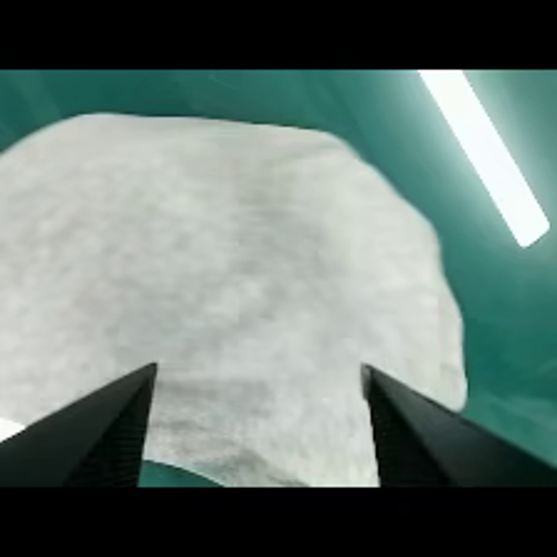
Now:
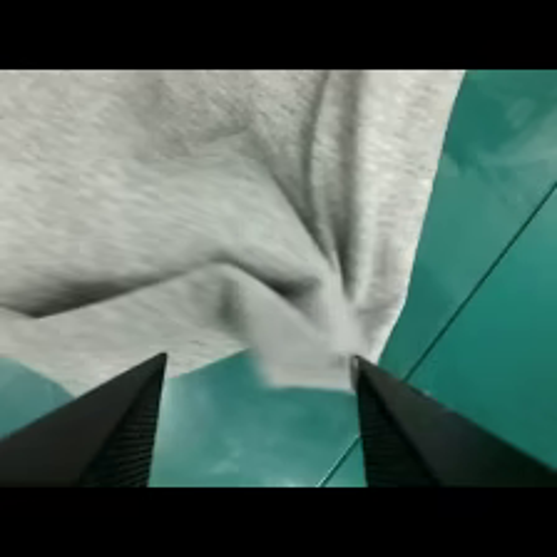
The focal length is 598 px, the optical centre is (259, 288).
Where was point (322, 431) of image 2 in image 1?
out of view
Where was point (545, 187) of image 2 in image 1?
out of view
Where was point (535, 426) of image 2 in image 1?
out of view
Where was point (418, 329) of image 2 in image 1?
out of view
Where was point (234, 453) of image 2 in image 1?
out of view
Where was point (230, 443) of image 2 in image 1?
out of view
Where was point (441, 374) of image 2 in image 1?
out of view
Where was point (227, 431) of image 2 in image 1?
out of view
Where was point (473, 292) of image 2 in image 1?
out of view
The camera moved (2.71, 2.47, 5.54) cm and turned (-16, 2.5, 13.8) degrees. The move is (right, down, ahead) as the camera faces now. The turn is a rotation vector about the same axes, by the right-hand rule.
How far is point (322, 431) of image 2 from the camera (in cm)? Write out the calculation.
Same point in image 1: out of view, so can't triangulate
Depth by eye ≈ 38.1 cm
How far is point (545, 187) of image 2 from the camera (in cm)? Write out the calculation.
Same point in image 1: out of view, so can't triangulate
Depth by eye ≈ 40.5 cm
